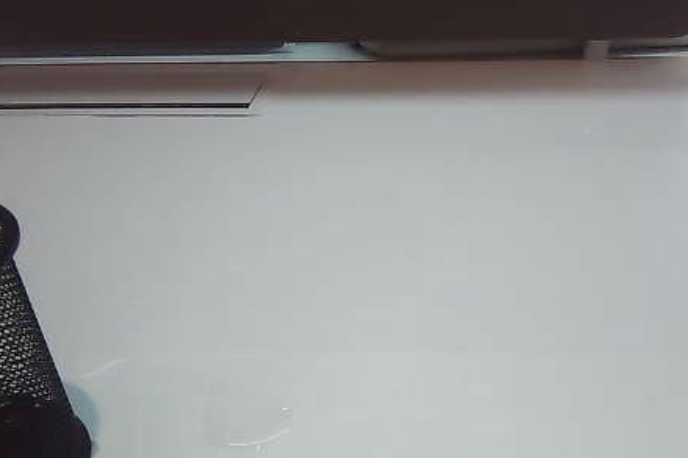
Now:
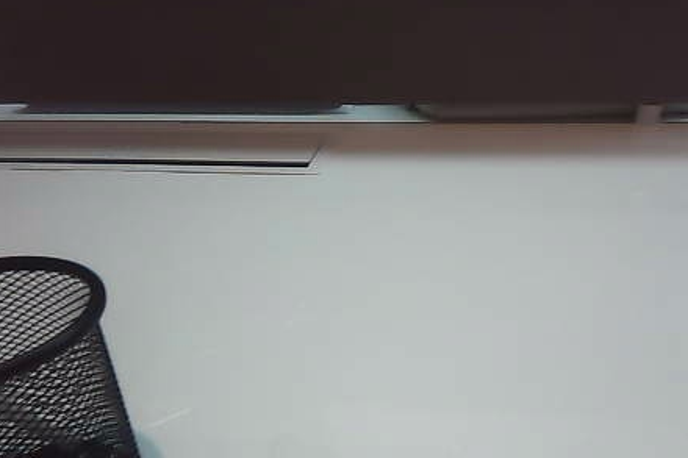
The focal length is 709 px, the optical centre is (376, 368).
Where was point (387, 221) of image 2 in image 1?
[331, 162]
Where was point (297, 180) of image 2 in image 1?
[237, 121]
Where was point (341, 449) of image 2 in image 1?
[286, 393]
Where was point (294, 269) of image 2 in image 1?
[235, 213]
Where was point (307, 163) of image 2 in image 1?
[247, 104]
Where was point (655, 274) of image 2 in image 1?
[604, 209]
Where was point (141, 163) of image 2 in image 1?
[71, 106]
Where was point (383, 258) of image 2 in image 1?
[328, 200]
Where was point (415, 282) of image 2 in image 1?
[361, 223]
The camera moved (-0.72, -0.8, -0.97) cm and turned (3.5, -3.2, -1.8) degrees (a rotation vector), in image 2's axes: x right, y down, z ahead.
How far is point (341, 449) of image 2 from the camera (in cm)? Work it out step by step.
Same point in image 1: (286, 393)
Lens distortion: small
With the camera's turn undone = (286, 393) rotated by (-3.5, 3.2, 1.8) degrees = (324, 434)
Shift in x = 324 - 341 = -17 px
Pixels from centre = 324 - 376 = -52 px
Depth = (focal length * move right - pixels from centre * move ahead) / shift = (709 * (-0.72) - (-52) * (-0.97)) / (-17) = (-510.48 - 50.44) / (-17) = -560.92 / (-17) = 33.0 cm
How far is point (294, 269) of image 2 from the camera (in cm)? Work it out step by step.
Same point in image 1: (235, 213)
Lens distortion: small
With the camera's turn undone = (235, 213) rotated by (-3.5, 3.2, 1.8) degrees = (281, 255)
Shift in y = 255 - 269 = -14 px
Pixels from centre = 255 - 368 = -113 px
Depth = (focal length * move down - pixels from centre * move ahead) / shift = (709 * (-0.8) - (-113) * (-0.97)) / (-14) = (-567.2 - 109.61) / (-14) = -676.81 / (-14) = 48.3 cm
